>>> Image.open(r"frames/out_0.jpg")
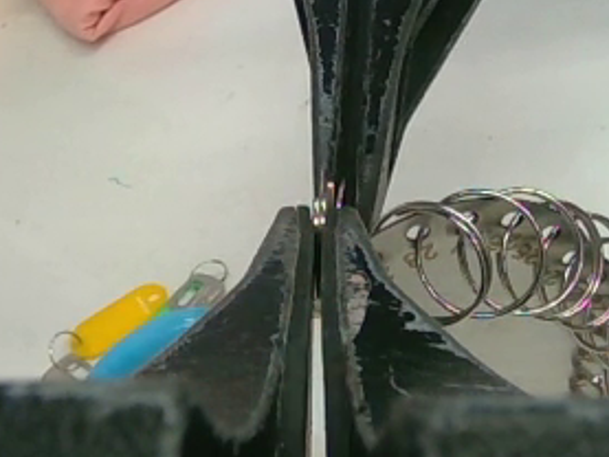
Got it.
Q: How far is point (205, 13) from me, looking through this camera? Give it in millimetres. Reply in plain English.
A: Somewhere near 565 mm.
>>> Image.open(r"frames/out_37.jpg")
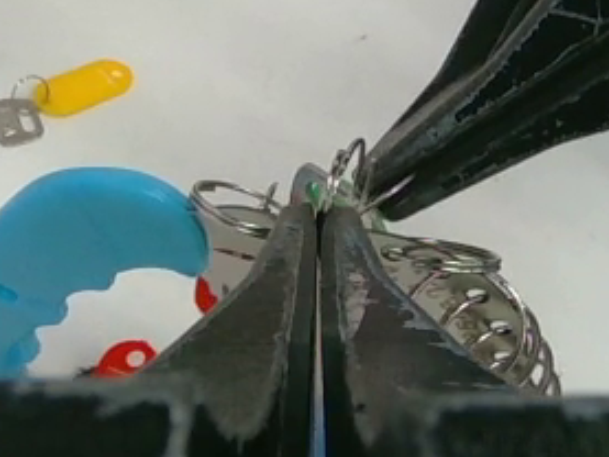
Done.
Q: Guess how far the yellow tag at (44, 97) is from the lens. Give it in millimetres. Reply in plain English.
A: Around 372 mm.
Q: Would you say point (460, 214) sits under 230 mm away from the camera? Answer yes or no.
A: no
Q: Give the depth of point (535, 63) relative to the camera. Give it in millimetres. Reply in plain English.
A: It's about 136 mm away.
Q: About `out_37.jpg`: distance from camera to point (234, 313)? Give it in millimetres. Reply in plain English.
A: Roughly 98 mm.
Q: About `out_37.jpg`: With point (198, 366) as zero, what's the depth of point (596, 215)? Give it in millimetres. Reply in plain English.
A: It's 339 mm farther away.
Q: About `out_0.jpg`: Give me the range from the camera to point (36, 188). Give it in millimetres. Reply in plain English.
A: It's roughly 485 mm from the lens.
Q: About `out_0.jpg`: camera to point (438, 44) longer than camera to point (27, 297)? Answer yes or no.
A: no
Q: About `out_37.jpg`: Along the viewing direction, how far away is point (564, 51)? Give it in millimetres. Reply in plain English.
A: About 133 mm.
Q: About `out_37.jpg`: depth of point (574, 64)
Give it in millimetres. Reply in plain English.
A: About 134 mm from the camera.
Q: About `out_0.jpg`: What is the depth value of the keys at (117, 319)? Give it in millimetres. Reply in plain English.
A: I'd say 401 mm.
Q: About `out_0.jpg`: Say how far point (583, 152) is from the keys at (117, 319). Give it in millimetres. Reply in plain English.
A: My estimate is 229 mm.
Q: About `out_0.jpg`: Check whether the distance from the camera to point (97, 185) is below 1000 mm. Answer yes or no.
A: yes
